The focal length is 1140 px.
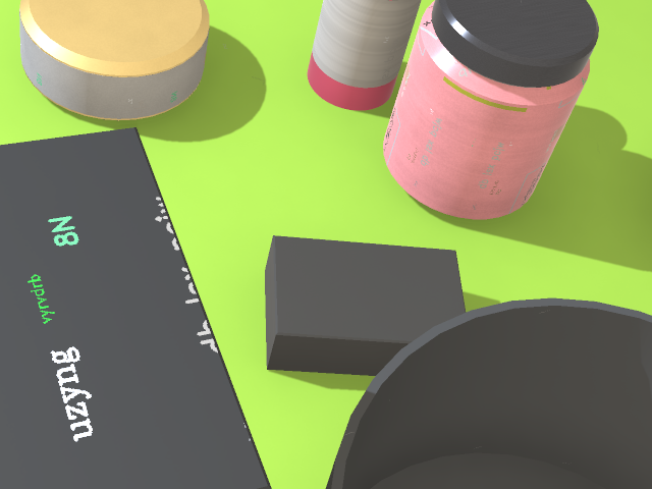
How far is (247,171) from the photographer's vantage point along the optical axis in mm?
510

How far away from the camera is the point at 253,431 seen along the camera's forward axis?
42.5 cm

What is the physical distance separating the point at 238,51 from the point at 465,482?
0.816ft

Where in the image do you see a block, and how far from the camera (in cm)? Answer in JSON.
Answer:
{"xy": [352, 302], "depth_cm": 44.1}

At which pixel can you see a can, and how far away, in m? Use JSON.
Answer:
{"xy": [114, 54], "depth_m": 0.491}

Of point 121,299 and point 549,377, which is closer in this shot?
point 121,299

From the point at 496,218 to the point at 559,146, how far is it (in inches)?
2.58

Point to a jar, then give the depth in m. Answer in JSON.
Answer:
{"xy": [487, 101], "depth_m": 0.456}

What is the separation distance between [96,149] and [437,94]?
227mm

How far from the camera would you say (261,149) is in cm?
52.1

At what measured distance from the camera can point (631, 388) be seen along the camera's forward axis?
39.3 centimetres

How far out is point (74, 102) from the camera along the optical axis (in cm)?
50.3

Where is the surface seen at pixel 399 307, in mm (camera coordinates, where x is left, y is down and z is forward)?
(-29, 24, 444)

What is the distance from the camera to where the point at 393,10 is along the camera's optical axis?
50.4 cm

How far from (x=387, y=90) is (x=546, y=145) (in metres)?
0.096

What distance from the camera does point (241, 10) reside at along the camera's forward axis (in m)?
0.582

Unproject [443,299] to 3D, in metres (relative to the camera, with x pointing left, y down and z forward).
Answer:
(-0.047, 0.022, 0.451)

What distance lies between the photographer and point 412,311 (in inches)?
17.48
